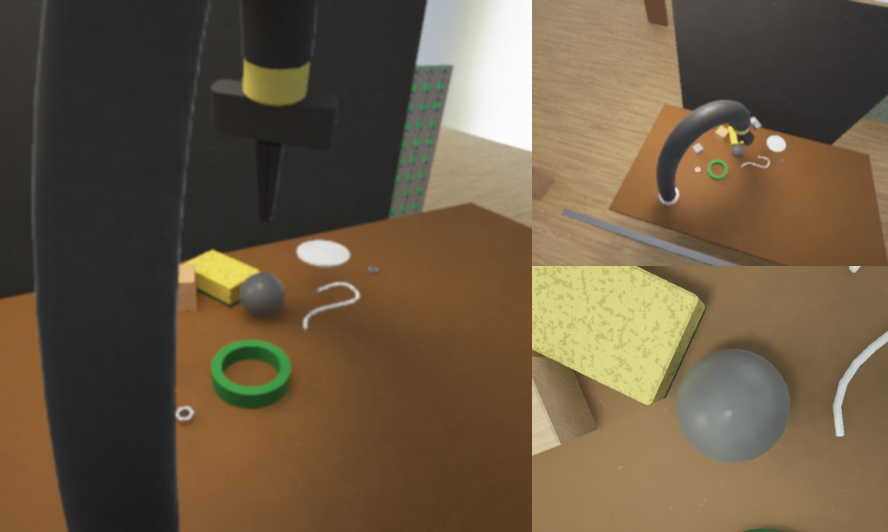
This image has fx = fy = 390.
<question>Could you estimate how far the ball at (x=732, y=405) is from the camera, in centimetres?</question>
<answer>20.4 cm</answer>
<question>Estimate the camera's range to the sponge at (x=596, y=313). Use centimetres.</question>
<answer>23.9 cm</answer>
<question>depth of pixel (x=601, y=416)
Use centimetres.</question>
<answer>28.7 cm</answer>
